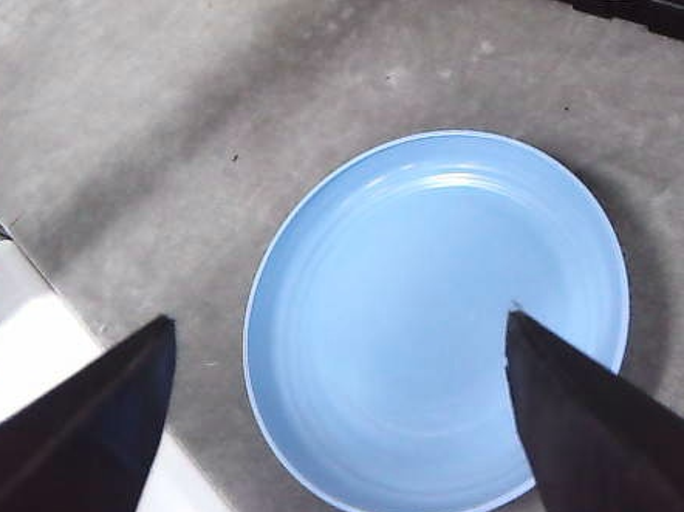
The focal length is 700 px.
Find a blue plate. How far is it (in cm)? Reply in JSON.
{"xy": [392, 276], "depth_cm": 38.0}
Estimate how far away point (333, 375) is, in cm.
36.7
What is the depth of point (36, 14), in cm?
75.1
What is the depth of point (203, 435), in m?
0.39
